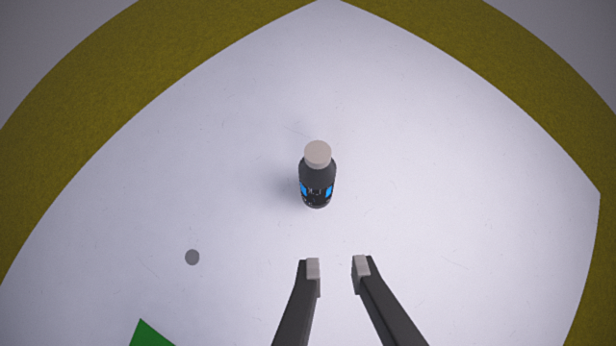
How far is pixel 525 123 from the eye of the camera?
0.45 m

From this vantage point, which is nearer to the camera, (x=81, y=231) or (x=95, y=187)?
(x=81, y=231)

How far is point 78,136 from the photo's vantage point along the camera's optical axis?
163.6cm

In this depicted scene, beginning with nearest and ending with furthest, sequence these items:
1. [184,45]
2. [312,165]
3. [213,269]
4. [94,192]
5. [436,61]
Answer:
[312,165], [213,269], [94,192], [436,61], [184,45]

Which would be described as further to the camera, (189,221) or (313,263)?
(189,221)

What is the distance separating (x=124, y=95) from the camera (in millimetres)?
1802

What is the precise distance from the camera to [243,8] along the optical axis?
90.78 inches

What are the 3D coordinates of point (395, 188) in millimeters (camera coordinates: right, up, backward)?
(139, -25, -392)

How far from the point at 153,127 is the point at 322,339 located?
498 millimetres

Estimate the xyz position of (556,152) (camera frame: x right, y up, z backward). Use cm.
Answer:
(61.3, 5.1, -41.7)

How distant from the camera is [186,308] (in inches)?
12.35

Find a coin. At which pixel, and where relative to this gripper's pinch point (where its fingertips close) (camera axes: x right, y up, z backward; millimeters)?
(192, 257), offset (-192, -74, -208)

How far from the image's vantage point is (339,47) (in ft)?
1.80

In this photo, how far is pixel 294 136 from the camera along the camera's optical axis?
0.44m

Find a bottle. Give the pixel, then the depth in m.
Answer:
(317,174), 0.288 m

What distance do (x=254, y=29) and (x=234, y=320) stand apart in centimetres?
238.7

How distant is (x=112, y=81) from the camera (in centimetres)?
192.0

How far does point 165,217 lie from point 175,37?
2.57m

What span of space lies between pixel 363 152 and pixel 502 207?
0.931 ft
